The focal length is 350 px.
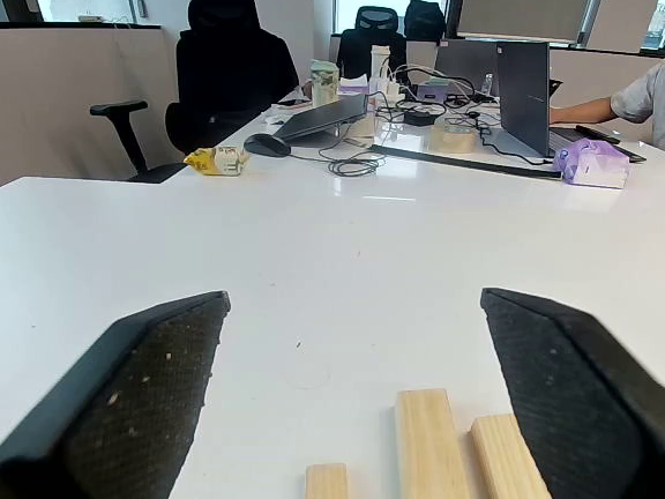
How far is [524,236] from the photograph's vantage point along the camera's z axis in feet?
1.544

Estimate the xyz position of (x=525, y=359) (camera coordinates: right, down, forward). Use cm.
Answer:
(4.1, 2.4, 7.2)

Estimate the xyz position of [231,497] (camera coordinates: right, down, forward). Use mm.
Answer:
(-56, 137, 186)

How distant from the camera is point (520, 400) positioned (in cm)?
7.5

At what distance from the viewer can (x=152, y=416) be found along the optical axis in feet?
0.204

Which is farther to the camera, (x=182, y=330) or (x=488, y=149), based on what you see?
(x=488, y=149)

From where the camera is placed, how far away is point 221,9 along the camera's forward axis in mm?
1471

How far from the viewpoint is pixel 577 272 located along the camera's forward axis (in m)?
0.396

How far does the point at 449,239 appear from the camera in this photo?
45.5 cm

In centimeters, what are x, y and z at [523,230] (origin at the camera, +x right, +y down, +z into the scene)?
(26.7, -2.6, 48.4)

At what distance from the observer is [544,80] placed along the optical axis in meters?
0.751

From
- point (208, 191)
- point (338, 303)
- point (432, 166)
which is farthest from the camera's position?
point (432, 166)

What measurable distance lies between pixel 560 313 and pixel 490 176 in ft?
2.244

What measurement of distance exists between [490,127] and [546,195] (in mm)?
501

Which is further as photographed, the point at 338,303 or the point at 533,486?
the point at 338,303

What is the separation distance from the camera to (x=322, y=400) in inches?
9.55

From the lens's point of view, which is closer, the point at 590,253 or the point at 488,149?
the point at 590,253

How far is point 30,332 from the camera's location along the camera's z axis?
0.290 metres

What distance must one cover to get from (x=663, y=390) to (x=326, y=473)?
187 millimetres

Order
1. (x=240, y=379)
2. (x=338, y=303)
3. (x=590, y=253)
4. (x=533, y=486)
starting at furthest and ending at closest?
(x=590, y=253) > (x=338, y=303) > (x=240, y=379) > (x=533, y=486)

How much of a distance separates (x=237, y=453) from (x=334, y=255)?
0.243m

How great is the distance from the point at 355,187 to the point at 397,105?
0.773m

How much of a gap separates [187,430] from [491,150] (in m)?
0.886
